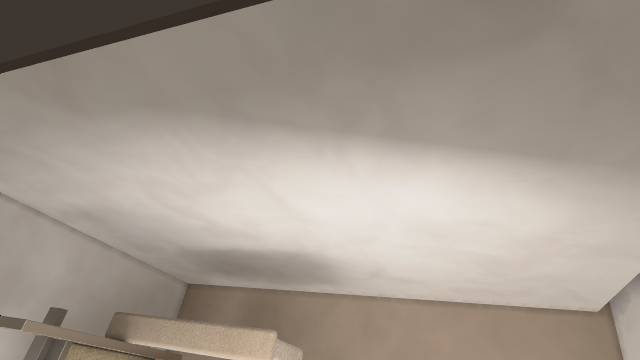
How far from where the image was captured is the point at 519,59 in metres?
0.87

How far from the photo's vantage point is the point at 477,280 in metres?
2.27

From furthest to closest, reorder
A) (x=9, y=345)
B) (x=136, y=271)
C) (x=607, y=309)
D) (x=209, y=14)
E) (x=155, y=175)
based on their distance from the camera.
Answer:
(x=136, y=271) > (x=607, y=309) > (x=9, y=345) > (x=155, y=175) > (x=209, y=14)

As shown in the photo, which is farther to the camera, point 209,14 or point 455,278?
point 455,278

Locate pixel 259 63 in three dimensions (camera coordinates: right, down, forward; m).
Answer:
(-0.170, -0.327, 1.014)

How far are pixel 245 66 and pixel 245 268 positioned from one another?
215.5cm

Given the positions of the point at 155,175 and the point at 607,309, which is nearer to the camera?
the point at 155,175

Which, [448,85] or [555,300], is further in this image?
[555,300]

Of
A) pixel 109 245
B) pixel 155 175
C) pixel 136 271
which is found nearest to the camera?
pixel 155 175

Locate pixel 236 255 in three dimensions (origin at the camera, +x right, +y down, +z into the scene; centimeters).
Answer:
(-60.6, 54.8, 262.0)

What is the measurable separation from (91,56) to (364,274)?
203.6 centimetres

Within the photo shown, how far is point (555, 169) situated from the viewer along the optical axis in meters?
1.21

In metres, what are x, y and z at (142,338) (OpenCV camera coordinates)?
(-1.009, 0.901, 2.052)

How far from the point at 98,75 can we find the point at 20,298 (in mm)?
2013

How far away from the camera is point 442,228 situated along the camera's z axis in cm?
172.1

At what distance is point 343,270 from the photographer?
252.6cm

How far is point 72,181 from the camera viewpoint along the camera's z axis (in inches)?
76.11

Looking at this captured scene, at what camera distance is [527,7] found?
2.504 ft

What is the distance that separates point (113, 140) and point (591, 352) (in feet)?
9.91

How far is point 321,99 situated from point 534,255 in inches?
56.64

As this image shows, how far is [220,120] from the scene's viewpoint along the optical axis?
1268 mm

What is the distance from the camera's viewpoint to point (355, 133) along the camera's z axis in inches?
47.73

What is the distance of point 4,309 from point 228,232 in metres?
1.48
